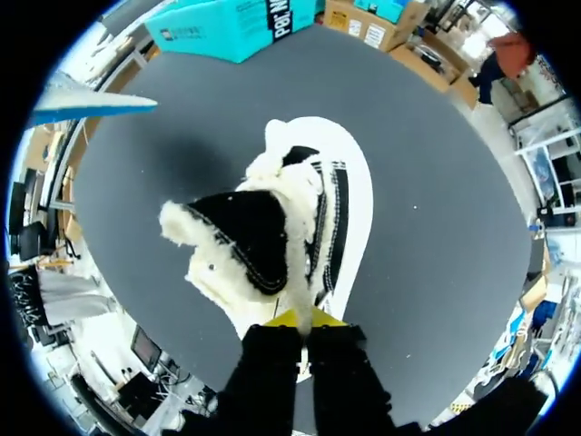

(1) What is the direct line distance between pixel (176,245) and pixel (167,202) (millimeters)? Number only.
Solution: 62
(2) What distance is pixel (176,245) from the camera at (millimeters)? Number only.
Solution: 209
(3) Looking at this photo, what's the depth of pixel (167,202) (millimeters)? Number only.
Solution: 211
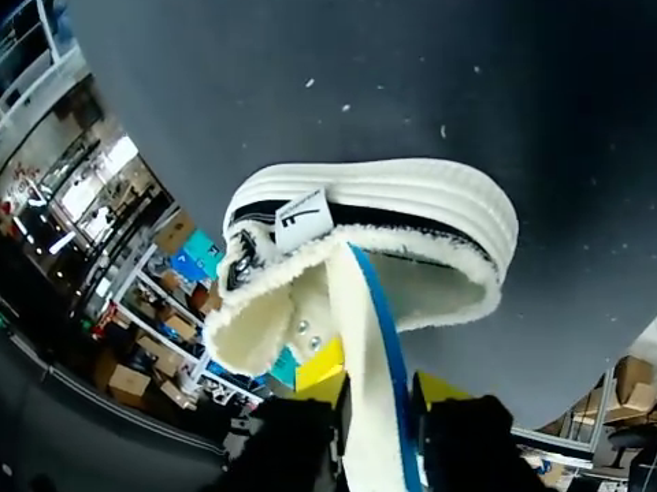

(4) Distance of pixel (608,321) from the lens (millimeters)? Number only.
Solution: 119
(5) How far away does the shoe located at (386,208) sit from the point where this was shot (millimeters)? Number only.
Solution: 127
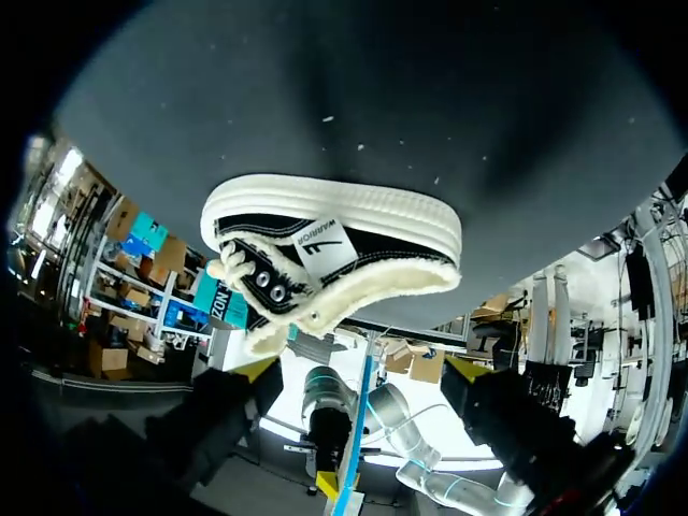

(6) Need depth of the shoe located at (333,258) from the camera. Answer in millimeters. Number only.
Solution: 142
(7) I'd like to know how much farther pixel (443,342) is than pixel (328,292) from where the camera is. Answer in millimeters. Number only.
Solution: 1193
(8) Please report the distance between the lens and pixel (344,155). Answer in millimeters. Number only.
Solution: 125
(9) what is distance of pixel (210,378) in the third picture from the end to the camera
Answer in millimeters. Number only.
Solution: 205
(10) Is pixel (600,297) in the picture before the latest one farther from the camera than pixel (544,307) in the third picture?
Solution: nope
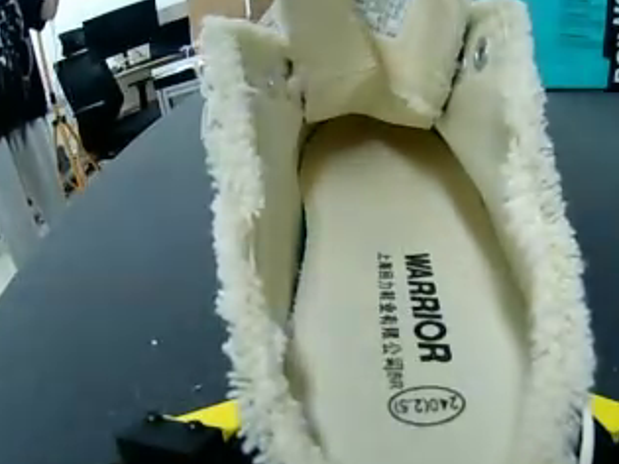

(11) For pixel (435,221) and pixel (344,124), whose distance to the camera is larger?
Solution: pixel (344,124)
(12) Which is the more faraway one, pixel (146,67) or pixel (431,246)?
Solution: pixel (146,67)
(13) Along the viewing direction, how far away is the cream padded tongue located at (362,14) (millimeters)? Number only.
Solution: 124
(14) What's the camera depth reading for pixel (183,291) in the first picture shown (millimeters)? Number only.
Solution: 208
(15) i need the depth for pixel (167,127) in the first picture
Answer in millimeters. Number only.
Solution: 213
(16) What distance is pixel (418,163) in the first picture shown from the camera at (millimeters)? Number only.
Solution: 219
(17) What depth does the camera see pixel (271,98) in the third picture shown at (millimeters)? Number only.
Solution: 88
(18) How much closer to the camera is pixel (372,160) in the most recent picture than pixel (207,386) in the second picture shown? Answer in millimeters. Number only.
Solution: 2789
